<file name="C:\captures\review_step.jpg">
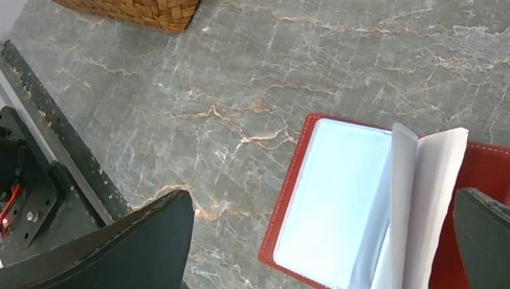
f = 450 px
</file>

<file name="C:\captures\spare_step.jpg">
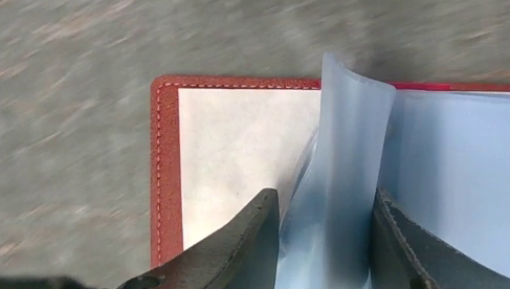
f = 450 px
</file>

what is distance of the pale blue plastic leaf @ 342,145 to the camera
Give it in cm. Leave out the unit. 14.3
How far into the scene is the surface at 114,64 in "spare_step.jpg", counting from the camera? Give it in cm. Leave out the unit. 17.3
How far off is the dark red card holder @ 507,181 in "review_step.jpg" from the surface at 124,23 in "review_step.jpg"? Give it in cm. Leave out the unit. 41.4
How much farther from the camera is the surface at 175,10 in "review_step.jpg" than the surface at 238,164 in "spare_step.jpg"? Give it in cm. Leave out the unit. 24.5
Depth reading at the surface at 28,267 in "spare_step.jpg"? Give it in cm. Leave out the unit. 18.8
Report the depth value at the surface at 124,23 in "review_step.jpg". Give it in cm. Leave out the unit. 49.4
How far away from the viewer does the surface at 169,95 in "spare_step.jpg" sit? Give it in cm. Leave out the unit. 16.8
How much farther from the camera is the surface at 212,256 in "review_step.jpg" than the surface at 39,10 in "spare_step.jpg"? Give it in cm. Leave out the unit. 15.2
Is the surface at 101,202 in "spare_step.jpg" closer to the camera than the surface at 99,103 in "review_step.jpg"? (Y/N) Y
